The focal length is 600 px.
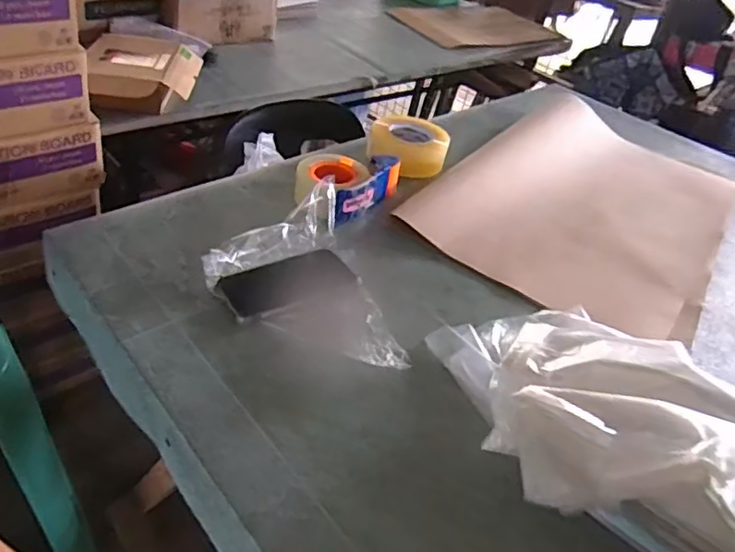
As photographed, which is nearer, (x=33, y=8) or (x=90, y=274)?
(x=90, y=274)

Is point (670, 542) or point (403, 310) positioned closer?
point (670, 542)

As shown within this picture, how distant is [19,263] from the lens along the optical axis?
1.199 meters

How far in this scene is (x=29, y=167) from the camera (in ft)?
3.542

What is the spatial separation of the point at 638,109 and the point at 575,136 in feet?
3.892

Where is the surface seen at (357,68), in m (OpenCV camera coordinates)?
(-0.040, -0.714, 2.029)

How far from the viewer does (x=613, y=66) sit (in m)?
2.201

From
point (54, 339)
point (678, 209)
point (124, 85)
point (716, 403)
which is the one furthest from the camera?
point (54, 339)

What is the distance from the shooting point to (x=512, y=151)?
1.064 meters

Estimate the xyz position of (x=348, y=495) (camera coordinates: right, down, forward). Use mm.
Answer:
(-21, 195, 556)

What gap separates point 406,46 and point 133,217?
5.424ft

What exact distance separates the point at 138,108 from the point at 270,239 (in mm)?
704

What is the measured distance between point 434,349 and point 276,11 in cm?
149.3

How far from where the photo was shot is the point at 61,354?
138.9 cm

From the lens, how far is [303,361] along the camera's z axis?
0.647 metres

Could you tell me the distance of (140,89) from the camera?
125.8 centimetres

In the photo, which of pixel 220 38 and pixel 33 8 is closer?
pixel 33 8

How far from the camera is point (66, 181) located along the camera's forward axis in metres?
1.157

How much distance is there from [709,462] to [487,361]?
0.243 metres

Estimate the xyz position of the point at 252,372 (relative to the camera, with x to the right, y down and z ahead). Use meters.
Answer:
(-0.125, 0.101, 0.635)

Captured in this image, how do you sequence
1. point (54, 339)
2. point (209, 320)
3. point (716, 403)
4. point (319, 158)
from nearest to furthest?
1. point (716, 403)
2. point (209, 320)
3. point (319, 158)
4. point (54, 339)

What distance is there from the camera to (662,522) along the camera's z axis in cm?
56.8

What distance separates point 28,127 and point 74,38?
0.615 feet
